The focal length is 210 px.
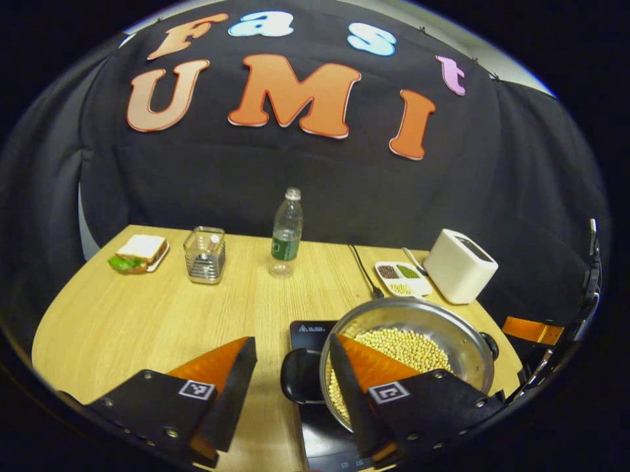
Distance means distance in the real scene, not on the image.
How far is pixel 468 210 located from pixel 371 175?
1.777 feet

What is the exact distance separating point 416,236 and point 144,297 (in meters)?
0.947

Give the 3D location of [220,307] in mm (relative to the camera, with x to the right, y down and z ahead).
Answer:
(-178, 156, 349)

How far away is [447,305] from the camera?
0.442 meters

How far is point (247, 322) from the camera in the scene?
33.2 cm

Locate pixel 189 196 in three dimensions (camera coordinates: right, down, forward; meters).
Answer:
(-0.430, -0.157, 0.620)

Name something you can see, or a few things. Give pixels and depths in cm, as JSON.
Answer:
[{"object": "bottle", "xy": [286, 233], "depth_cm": 42.7}]

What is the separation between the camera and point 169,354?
21.7 centimetres

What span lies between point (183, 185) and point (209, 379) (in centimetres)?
70.9

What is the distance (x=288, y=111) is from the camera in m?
0.509

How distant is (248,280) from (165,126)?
24.02 inches

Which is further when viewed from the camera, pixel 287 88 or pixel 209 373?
pixel 287 88

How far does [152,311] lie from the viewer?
28.4cm

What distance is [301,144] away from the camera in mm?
577

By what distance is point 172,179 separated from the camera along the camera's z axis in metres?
0.573

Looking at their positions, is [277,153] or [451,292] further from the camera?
[277,153]

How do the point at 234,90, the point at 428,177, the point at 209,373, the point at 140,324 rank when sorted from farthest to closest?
the point at 428,177 → the point at 234,90 → the point at 140,324 → the point at 209,373

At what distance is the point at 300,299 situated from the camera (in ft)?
1.356
